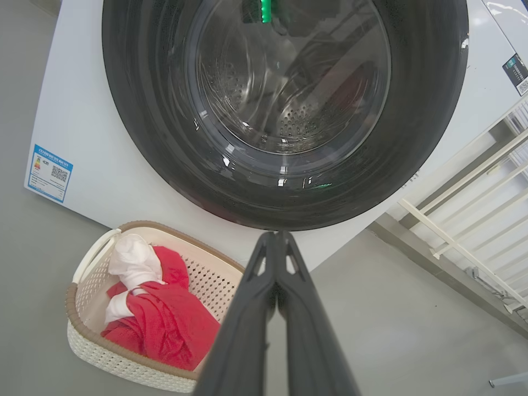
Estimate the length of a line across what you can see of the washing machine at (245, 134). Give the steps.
Actual size ≈ 77.0 cm
Edge pixels: (32, 134), (479, 134)
Size in pixels = 479 - 32 = 447 px
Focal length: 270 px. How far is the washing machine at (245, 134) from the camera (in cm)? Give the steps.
Distance from the camera = focal length × actual size / size in pixels = 270 × 77.0 / 447 = 46.5 cm
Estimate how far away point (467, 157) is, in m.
1.586
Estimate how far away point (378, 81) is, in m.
0.397
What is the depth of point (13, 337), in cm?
38.3
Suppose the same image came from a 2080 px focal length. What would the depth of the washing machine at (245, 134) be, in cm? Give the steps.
Distance from the camera = focal length × actual size / size in pixels = 2080 × 77.0 / 447 = 358.3 cm
